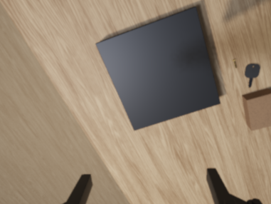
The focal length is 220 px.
The estimated depth of the box at <161, 69> from the camera is 15 inches.
The key at <252, 72> appears at a camera distance of 16 inches.
From where the picture was taken, point <242, 122> is about 17 inches away.
The straight-line distance between the box at <161, 69> and point <2, 53> is 46 inches.
Along the camera's viewing axis, point <2, 53> is 50 inches out.
The z-distance from the camera to point <4, 166> is 61 inches.
Relative to the camera, point <121, 38> sits at a depth of 15 inches.
distance from point <4, 166> to the key at <252, 72> is roughly 64 inches
